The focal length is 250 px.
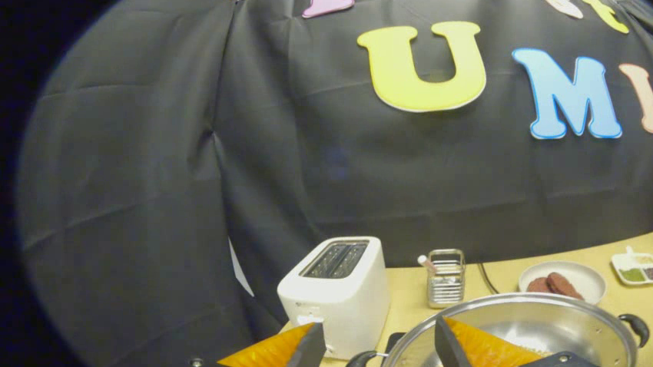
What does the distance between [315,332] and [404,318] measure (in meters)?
0.40

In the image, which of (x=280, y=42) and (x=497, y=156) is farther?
(x=280, y=42)

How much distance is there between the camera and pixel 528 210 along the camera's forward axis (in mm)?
517

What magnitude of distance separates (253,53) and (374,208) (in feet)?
2.45

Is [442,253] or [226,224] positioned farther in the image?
[226,224]

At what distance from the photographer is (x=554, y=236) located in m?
0.48

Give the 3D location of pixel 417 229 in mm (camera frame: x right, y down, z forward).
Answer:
(255, 149, 647)

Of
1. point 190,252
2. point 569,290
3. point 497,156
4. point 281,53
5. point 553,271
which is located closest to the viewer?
point 569,290

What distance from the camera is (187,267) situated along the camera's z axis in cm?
58.4

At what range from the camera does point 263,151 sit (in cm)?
75.4

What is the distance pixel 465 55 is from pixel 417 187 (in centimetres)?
46.3

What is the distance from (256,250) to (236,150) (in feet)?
1.24

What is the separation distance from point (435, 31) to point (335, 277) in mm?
763

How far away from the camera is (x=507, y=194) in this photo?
53.9cm

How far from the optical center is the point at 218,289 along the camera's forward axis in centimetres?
63.6

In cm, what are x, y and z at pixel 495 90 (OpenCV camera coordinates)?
(43.3, -30.3, 50.7)

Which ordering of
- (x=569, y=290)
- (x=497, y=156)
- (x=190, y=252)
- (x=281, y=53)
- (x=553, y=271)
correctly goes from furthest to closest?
1. (x=281, y=53)
2. (x=190, y=252)
3. (x=497, y=156)
4. (x=553, y=271)
5. (x=569, y=290)

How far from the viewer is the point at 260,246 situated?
2.519ft

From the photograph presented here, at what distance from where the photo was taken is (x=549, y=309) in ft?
0.56

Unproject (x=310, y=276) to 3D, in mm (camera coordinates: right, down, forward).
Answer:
(-29, 160, 352)

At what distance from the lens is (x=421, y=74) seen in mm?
584

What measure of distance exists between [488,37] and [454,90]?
256mm

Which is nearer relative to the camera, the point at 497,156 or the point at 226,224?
the point at 497,156
